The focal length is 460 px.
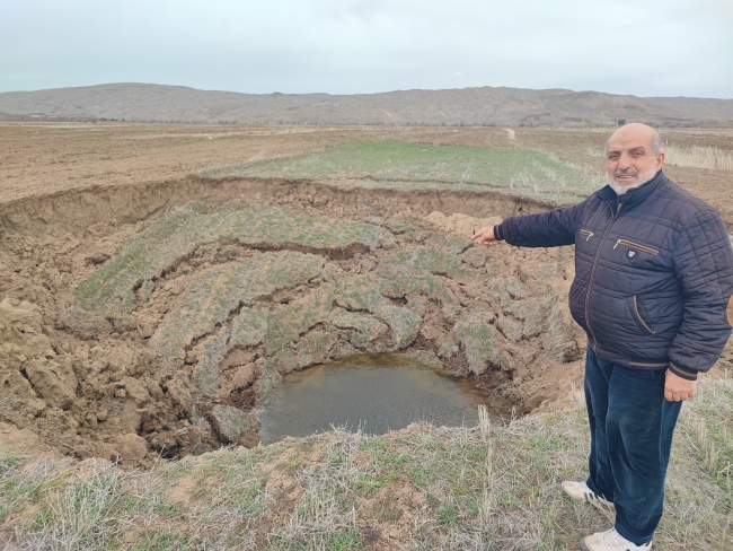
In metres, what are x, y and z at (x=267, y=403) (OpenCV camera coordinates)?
(-1.49, 1.93, 6.86)

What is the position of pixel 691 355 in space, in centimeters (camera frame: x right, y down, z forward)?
(146, 36, 204)

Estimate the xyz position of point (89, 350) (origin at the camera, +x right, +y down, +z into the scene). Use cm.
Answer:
(-357, 97, 587)

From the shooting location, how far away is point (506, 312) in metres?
8.27

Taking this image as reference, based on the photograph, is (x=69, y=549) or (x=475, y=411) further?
(x=475, y=411)

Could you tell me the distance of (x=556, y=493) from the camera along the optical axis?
3043mm

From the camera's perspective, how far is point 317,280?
873 cm

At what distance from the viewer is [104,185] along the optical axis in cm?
930

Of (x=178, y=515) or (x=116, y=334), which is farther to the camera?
(x=116, y=334)

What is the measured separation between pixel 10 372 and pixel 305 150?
14.3 meters

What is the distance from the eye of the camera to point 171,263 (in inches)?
329

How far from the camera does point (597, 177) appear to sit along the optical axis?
41.0 ft

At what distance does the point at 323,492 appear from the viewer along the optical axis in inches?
117

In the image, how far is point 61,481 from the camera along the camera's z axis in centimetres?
304

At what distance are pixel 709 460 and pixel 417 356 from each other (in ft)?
16.5

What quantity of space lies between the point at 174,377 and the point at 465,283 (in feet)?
18.1

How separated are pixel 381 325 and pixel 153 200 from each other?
18.8ft

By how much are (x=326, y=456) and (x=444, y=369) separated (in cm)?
474

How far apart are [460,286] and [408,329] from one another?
4.75 feet

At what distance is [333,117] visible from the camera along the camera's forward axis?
7662cm

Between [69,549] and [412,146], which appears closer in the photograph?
[69,549]

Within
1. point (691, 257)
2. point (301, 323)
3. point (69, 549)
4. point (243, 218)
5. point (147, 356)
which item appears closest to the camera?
point (691, 257)

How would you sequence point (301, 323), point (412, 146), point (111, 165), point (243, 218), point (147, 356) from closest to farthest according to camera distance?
point (147, 356) < point (301, 323) < point (243, 218) < point (111, 165) < point (412, 146)
